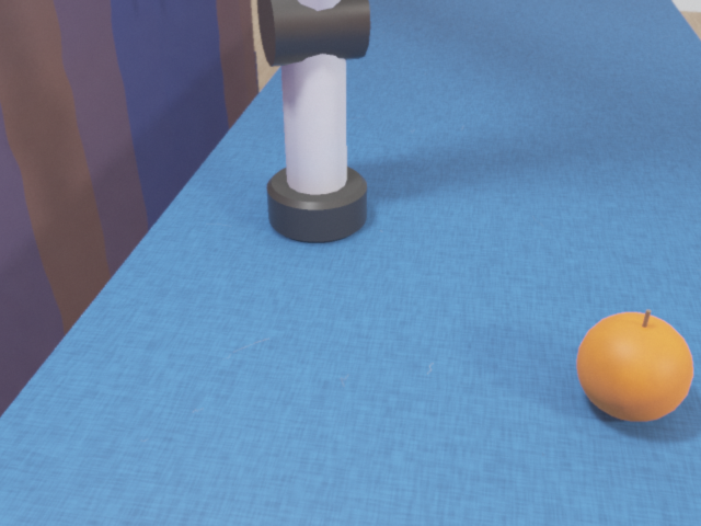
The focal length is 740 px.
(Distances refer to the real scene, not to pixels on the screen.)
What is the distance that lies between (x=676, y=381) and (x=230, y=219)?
0.351m

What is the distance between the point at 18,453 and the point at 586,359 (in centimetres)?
30.0

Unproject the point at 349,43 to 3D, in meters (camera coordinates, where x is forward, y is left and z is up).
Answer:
(0.492, 0.000, 0.145)

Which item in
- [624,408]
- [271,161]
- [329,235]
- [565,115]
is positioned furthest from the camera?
[565,115]

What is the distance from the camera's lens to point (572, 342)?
0.462 meters

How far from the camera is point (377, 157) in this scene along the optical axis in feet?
2.254

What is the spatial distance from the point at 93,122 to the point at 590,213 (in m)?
0.626

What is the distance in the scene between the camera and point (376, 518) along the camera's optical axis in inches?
13.88

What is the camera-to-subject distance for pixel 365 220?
1.895 feet

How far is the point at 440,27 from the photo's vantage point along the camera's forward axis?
1.043 m

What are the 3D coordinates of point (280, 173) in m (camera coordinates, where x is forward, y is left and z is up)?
(0.580, 0.054, 0.069)

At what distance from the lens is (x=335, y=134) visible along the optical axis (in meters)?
0.531

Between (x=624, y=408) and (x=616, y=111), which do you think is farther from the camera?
(x=616, y=111)

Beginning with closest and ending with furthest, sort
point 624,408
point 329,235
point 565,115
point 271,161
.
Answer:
1. point 624,408
2. point 329,235
3. point 271,161
4. point 565,115

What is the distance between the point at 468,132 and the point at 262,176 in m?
0.218

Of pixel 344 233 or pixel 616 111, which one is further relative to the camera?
pixel 616 111

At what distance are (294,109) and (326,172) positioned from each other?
0.052 metres

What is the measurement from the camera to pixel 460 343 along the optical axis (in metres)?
0.461

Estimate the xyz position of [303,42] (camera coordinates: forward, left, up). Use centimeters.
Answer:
(48.2, 3.0, 14.2)

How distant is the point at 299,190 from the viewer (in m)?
0.553

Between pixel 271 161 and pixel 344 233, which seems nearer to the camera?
pixel 344 233

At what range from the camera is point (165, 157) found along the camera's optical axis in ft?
3.801
